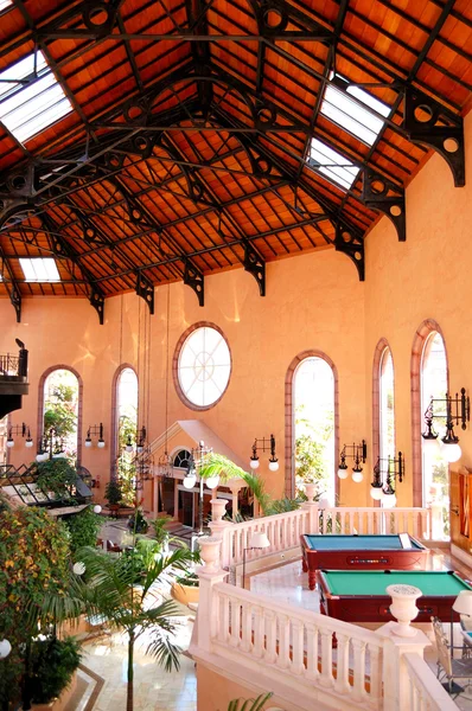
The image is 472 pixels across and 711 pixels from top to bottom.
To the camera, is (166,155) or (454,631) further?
(166,155)

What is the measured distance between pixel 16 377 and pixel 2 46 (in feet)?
20.3

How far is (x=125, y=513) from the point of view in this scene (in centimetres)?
2478

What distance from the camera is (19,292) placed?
26.5 m

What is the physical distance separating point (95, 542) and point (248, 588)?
981 centimetres

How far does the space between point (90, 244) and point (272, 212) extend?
8951mm

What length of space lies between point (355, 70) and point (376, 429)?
894 cm

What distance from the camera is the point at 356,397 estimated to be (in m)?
16.7

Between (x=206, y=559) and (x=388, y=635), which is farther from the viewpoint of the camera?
(x=206, y=559)

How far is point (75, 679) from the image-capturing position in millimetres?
10656

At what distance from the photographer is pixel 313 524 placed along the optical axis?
11148 mm

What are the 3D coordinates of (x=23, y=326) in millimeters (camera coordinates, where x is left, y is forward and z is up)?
(10065, 26844, 1374)

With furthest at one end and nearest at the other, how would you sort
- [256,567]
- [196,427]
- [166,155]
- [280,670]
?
[196,427]
[166,155]
[256,567]
[280,670]

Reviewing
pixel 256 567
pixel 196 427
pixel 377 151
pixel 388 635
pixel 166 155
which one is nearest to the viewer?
pixel 388 635

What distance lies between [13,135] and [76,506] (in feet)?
34.7

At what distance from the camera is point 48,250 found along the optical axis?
74.9 ft

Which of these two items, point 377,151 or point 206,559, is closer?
point 206,559

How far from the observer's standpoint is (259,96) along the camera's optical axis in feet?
42.3

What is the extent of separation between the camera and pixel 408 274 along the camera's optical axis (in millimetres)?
12320

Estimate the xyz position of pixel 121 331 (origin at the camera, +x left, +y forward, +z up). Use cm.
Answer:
(520, 2581, 111)

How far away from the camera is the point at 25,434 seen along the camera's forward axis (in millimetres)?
26172

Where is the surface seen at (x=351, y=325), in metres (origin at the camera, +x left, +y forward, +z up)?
(-3.49, 17.16, 0.91)

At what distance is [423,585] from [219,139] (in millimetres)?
12663
